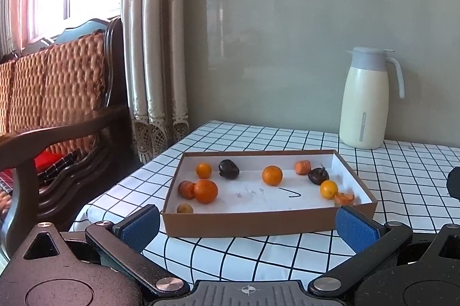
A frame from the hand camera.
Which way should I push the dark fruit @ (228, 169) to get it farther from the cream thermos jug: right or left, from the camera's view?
Left
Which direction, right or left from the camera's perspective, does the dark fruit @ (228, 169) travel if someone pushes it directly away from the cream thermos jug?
Left
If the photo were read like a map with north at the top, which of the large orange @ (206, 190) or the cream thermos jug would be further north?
The cream thermos jug
